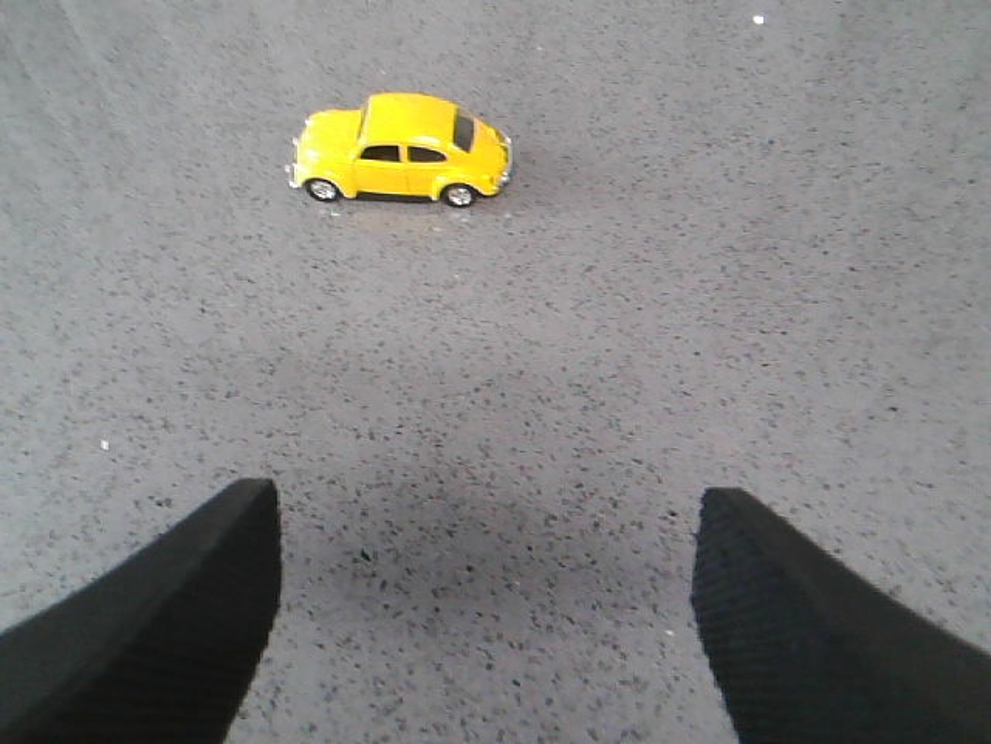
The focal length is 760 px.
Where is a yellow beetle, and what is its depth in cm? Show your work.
Location: (408, 143)
Endpoints: (294, 143), (511, 153)
Apparent size = sqrt((511 - 294)^2 + (153 - 143)^2) = 217 px
True size: about 10.8 cm
Distance = focal length * true size / apparent size = 760 * 10.8 / 217 = 37.8 cm
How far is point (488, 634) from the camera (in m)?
0.27
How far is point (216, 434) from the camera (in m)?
0.32
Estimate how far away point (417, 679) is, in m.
0.26
